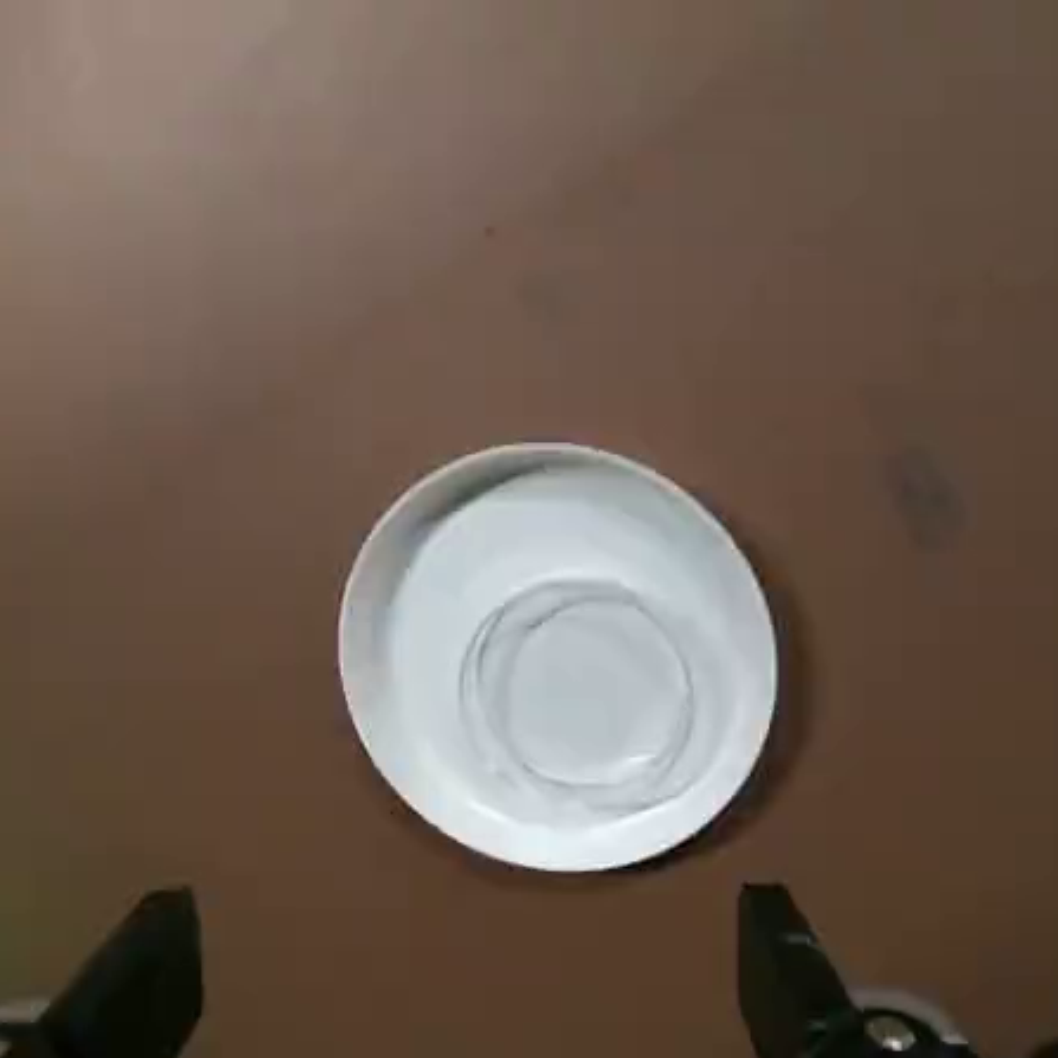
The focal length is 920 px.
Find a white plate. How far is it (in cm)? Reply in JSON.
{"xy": [557, 637], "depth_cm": 39.3}
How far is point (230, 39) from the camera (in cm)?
37.5
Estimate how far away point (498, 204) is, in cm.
36.5
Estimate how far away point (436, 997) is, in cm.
44.5
